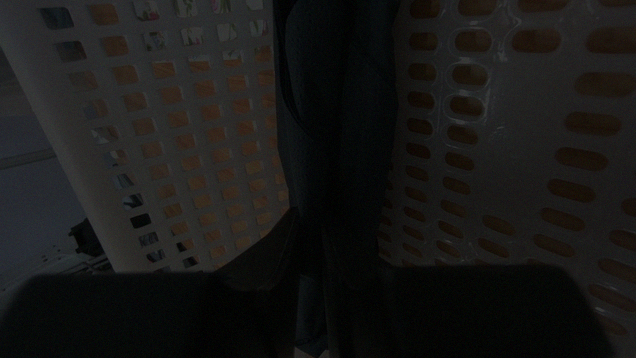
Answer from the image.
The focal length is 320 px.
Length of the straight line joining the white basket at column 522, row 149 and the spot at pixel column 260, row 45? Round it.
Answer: 11 centimeters
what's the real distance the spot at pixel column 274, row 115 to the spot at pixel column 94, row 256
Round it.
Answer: 79 centimeters
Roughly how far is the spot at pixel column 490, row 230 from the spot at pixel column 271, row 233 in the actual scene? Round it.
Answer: 8 centimeters
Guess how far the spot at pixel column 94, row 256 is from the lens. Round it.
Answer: 74 centimeters
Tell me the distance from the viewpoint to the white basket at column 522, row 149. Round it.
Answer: 9 centimeters
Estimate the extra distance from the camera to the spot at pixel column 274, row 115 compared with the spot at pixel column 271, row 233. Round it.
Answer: 5 centimeters
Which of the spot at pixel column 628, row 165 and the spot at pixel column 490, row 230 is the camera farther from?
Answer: The spot at pixel column 490, row 230
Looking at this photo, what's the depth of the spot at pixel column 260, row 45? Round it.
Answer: 14 centimeters
